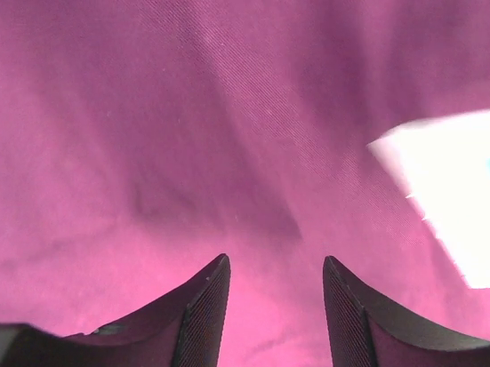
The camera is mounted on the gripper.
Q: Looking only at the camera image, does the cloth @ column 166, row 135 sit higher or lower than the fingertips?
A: higher
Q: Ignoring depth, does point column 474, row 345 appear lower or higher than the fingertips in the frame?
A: lower
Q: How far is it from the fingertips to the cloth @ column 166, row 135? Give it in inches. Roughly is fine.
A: 3 inches
